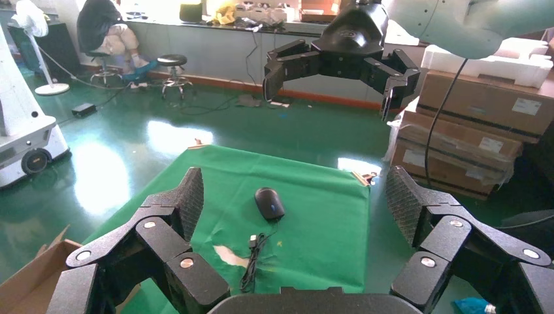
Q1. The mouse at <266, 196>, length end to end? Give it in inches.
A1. It comes to about 3.5 inches.

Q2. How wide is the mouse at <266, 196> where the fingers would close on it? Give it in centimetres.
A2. Approximately 5.9 centimetres.

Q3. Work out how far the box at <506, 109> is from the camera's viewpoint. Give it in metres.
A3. I'd say 1.647 metres.

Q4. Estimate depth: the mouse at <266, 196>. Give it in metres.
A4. It's 0.720 metres away.

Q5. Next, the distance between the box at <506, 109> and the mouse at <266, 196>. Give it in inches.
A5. That's roughly 66.8 inches.

